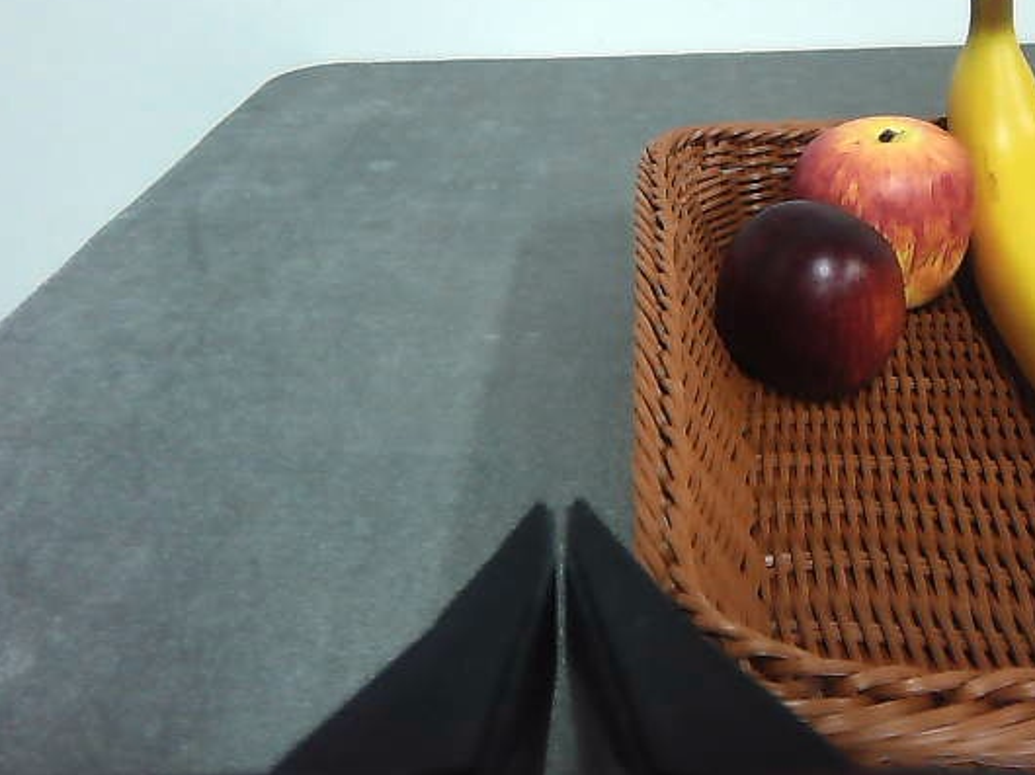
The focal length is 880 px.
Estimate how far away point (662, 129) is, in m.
0.566
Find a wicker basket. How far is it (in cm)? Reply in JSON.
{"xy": [944, 578], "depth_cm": 24.8}
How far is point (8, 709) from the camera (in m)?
0.233
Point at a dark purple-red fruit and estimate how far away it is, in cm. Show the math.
Location: (809, 284)
Opposite edges: (725, 256), (896, 342)
Size in the image = √((896 − 725)² + (342 − 256)²) = 191 px
True size ≈ 6.3 cm
Distance = focal length × true size ÷ size in the image = 880 × 6.3 ÷ 191 = 29.0 cm
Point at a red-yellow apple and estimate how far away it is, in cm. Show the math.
Location: (891, 168)
Opposite edges: (833, 126), (964, 253)
Size in the image = √((964 − 833)² + (253 − 126)²) = 182 px
True size ≈ 6.8 cm
Distance = focal length × true size ÷ size in the image = 880 × 6.8 ÷ 182 = 32.9 cm
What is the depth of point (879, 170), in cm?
32.1
